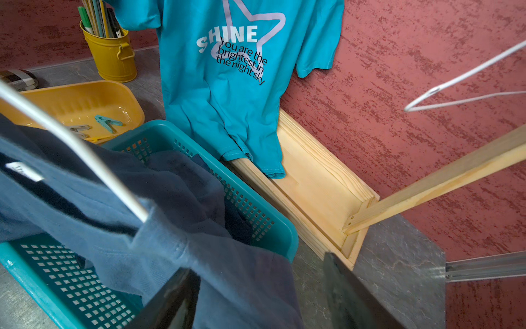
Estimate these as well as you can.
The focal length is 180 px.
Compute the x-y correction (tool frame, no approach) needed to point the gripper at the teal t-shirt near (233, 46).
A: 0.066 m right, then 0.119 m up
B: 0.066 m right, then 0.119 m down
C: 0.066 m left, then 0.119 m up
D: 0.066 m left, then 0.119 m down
C
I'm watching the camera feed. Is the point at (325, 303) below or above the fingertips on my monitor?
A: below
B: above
A
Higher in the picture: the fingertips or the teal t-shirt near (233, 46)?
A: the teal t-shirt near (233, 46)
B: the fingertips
A
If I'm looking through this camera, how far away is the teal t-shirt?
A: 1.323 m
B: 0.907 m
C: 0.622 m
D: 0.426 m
D
